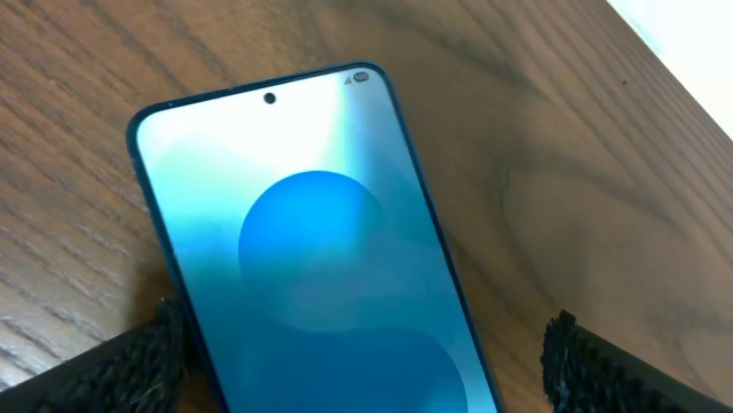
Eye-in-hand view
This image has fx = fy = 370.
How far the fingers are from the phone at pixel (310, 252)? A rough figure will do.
3 cm.
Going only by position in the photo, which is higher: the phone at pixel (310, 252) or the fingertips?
The phone at pixel (310, 252).
